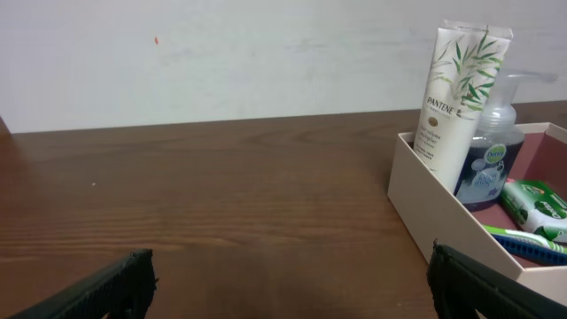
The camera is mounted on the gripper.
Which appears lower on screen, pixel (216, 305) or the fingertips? Pixel (216, 305)
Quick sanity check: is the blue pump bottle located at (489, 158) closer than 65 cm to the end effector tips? Yes
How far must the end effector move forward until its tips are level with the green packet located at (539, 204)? 18.5 cm
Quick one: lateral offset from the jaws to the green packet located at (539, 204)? Right 27.5 cm
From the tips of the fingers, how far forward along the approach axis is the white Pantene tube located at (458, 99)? 17.6 cm
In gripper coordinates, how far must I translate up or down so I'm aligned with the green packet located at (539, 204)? Down 10.6 cm
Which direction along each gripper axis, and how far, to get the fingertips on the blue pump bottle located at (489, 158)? Right 21.7 cm; down 5.9 cm; forward 20.2 cm
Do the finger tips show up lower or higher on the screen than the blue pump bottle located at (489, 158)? Lower
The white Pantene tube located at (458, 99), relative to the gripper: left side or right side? Right
